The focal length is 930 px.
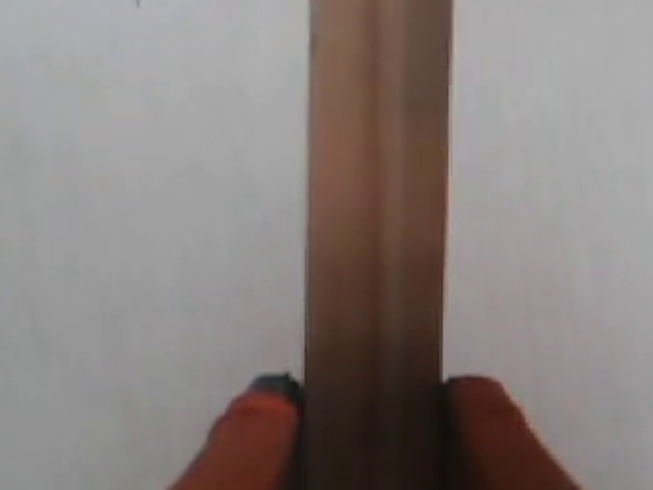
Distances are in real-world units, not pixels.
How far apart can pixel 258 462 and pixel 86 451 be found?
135 millimetres

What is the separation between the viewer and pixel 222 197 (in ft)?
0.758

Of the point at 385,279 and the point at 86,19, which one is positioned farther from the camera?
the point at 86,19

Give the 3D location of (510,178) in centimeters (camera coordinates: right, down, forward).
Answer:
(5.0, -1.8, 25.2)

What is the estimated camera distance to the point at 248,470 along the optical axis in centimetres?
9.4

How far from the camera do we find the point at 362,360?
11.4 centimetres

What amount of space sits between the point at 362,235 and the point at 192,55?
133mm

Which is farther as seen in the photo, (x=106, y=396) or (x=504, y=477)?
(x=106, y=396)

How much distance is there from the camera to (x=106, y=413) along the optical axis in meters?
0.222

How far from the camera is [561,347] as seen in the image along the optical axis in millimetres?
253

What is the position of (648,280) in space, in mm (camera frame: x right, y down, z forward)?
(91, 10, 262)

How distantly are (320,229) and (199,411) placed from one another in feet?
0.414

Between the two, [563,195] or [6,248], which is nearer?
[6,248]

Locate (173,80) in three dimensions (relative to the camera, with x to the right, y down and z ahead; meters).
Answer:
(-0.037, -0.040, 0.229)

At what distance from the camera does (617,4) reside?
26.4cm

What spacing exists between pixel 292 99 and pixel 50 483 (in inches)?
4.20

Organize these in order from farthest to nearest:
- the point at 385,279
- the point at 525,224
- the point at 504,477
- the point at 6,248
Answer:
1. the point at 525,224
2. the point at 6,248
3. the point at 385,279
4. the point at 504,477

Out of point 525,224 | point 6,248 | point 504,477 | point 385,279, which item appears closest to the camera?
point 504,477

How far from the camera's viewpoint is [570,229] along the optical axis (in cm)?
25.6

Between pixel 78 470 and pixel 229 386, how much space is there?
3.8 cm

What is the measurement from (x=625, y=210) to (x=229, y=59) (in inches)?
4.66

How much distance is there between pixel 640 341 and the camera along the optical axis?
0.260m

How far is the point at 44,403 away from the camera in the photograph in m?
0.218
